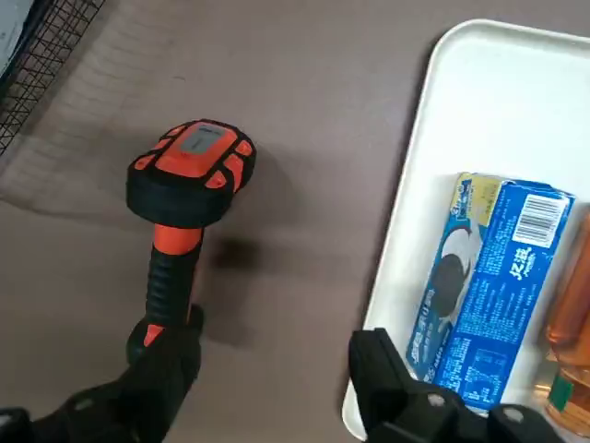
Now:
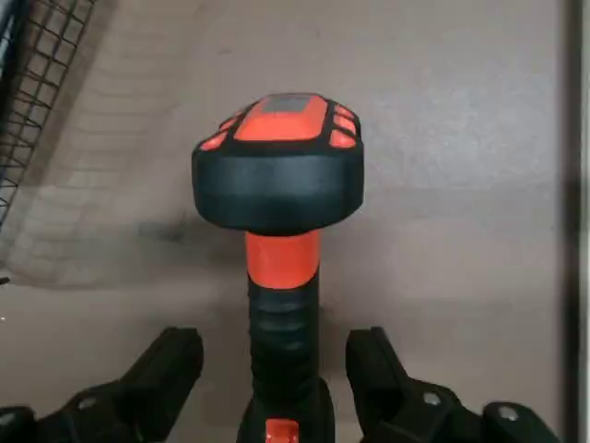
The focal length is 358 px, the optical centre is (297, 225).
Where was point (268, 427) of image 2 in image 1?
[149, 328]
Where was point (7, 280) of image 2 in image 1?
out of view
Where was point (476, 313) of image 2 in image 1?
[310, 293]
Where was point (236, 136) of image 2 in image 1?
[156, 163]
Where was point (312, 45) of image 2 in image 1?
[242, 90]
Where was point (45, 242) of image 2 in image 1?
[28, 176]
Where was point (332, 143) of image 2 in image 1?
[207, 184]
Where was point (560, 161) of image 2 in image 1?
[384, 211]
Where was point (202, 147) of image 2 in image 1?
[135, 164]
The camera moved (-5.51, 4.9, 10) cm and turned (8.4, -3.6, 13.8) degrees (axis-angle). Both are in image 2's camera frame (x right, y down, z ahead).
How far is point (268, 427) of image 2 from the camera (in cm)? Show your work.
Same point in image 1: (149, 328)
Lens distortion: small
With the camera's turn undone = (149, 328) rotated by (-8.4, 3.6, -13.8) degrees = (202, 416)
Parallax in x = 202 − 268 = -66 px
Pixels from centre = 202 − 297 = -95 px
Depth = (focal length × move right − pixels from centre × move ahead) / parallax = (358 × (-5.51) − (-95) × 10) / (-66) = (-1972.58 − (-950)) / (-66) = -1022.58 / (-66) = 15.5 cm
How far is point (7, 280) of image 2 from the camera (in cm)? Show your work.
Same point in image 1: out of view, so can't triangulate
Depth ≈ 23.4 cm
